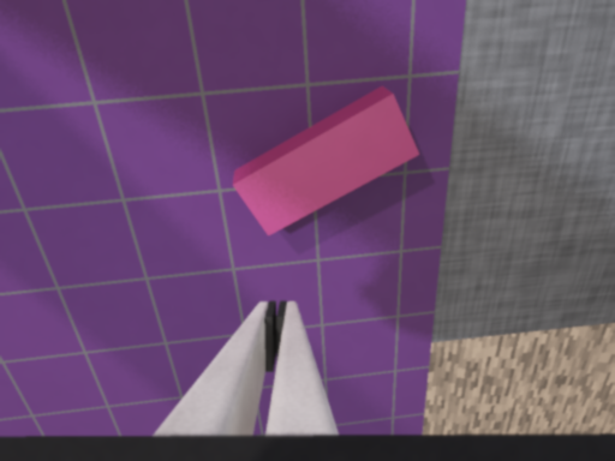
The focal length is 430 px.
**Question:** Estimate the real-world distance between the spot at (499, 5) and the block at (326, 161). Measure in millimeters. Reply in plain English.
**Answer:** It's about 119 millimetres.

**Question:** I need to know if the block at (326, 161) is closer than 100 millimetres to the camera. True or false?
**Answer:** False

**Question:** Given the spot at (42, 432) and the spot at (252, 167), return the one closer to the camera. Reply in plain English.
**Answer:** The spot at (252, 167) is closer.

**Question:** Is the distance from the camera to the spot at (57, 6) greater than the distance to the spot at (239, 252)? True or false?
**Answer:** False

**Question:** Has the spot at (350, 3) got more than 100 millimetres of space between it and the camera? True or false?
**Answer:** True

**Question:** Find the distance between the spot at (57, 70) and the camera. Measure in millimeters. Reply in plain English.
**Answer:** It's 214 millimetres away.

